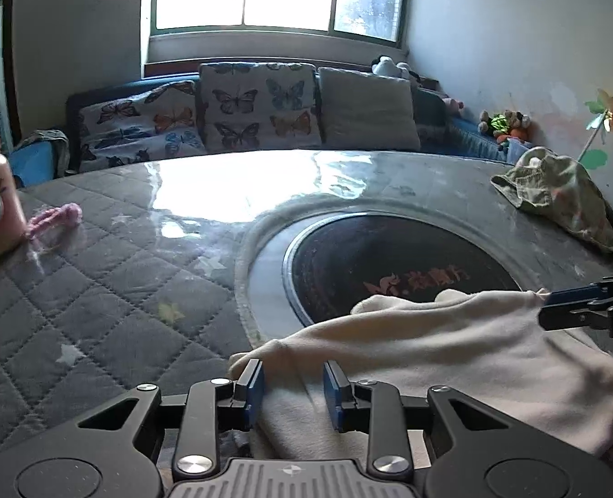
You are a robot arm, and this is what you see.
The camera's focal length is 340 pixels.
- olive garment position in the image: (563, 194)
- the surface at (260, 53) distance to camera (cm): 219
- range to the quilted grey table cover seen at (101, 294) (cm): 23
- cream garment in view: 1
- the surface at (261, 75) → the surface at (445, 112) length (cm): 127
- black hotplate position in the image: (381, 258)
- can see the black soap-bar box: 0
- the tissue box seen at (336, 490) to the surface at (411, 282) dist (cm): No tissue box visible
